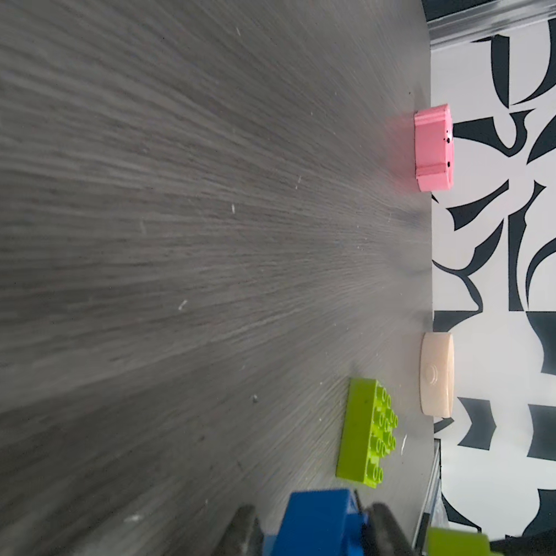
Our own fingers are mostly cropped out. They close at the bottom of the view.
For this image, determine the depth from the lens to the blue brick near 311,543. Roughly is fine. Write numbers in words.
three inches
